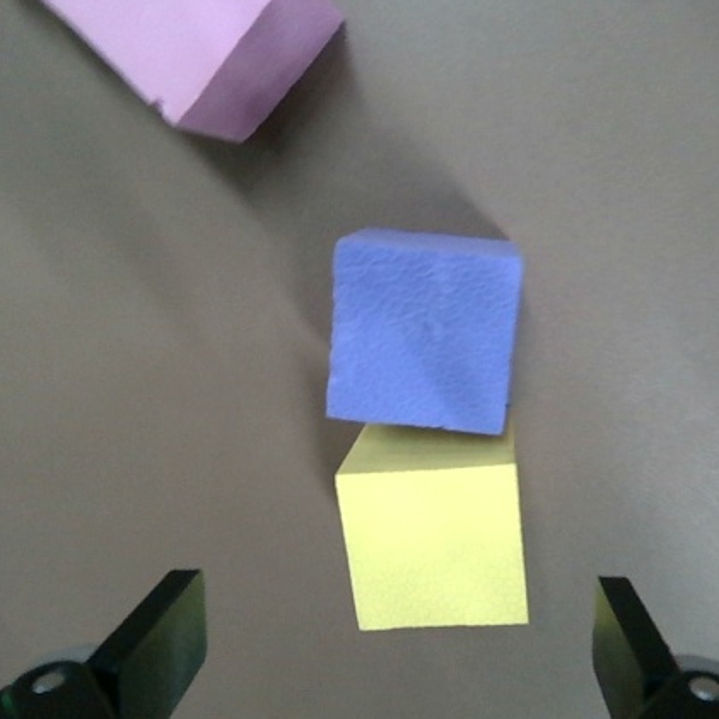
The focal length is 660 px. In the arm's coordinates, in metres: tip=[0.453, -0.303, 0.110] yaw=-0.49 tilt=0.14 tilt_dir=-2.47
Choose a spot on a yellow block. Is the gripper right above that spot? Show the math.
Yellow block: pixel (427, 497)
Where the gripper would land: (421, 508)
Error right in the picture ≈ 0.002 m
Error up in the picture ≈ 0.005 m
Picture right, in the arm's axes = (cos(yaw), sin(yaw)) = (cos(-0.49), sin(-0.49)) = (0.882, -0.471)
Picture up, in the arm's axes = (-sin(yaw), cos(yaw)) = (0.471, 0.882)
Move = error right × picture right + error up × picture up = 0.002 × (0.882, -0.471) + 0.005 × (0.471, 0.882) = (0.004, 0.003) m
New position = tip + move = (0.453, -0.303) + (0.004, 0.003) = (0.457, -0.300) m
Distance to move = √(0.004² + 0.003²) = 0.005 m
Lined up (within 0.02 m)? 0.005 < 0.02, so yes
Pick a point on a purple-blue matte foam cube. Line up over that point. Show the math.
Purple-blue matte foam cube: pixel (424, 330)
Where the gripper would land: (421, 508)
Error right in the picture ≈ 0.003 m
Error up in the picture ≈ 0.060 m
Picture right, in the arm's axes = (cos(yaw), sin(yaw)) = (cos(-0.49), sin(-0.49)) = (0.882, -0.471)
Picture up, in the arm's axes = (-sin(yaw), cos(yaw)) = (0.471, 0.882)
Move = error right × picture right + error up × picture up = 0.003 × (0.882, -0.471) + 0.060 × (0.471, 0.882) = (0.031, 0.052) m
New position = tip + move = (0.453, -0.303) + (0.031, 0.052) = (0.484, -0.251) m
Distance to move = √(0.031² + 0.052²) = 0.061 m
Lined up before the move (within 0.02 m)? 0.061 ≥ 0.02, so no
